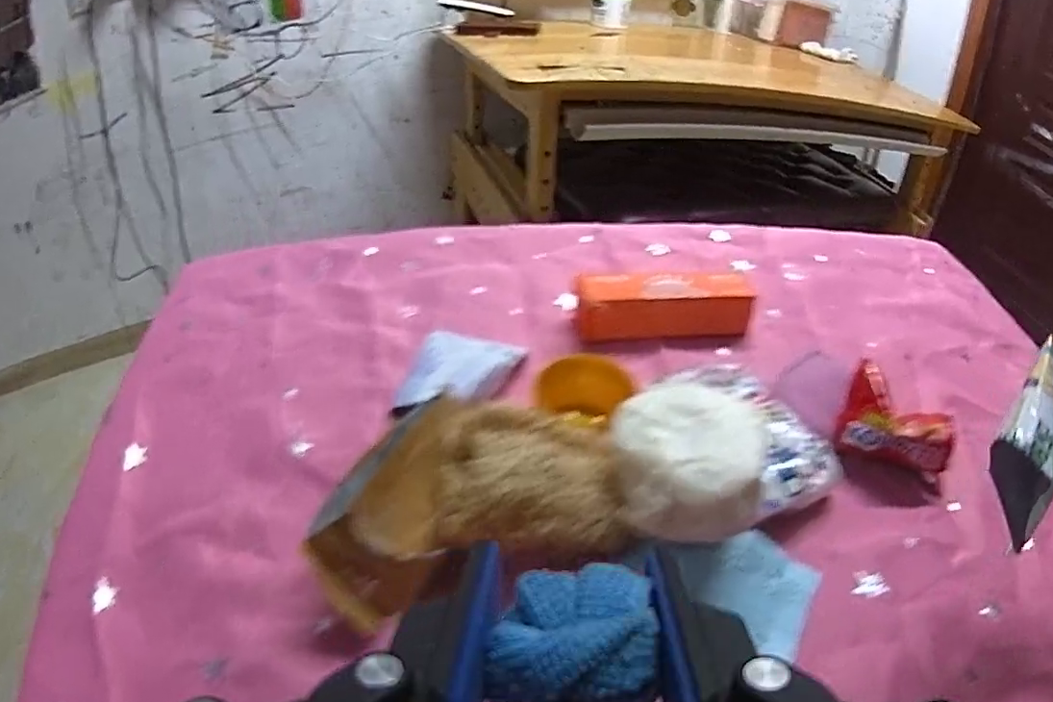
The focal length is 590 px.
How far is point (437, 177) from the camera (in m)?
1.442
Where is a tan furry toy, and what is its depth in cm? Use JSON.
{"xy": [521, 481], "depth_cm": 17.6}
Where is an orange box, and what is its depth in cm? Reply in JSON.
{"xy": [665, 305], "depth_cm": 28.2}
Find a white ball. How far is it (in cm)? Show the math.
Pixel: (689, 460)
Edge pixels: (617, 475), (769, 442)
Apparent size = √((769 - 617)² + (475 - 442)²) = 156 px
Physical size ≈ 4.9 cm
Depth = focal length · physical size / apparent size = 590 · 4.9 / 156 = 18.5 cm
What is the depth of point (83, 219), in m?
1.054
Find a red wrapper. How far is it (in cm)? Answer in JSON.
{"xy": [890, 422], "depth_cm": 22.6}
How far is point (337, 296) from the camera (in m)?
0.304
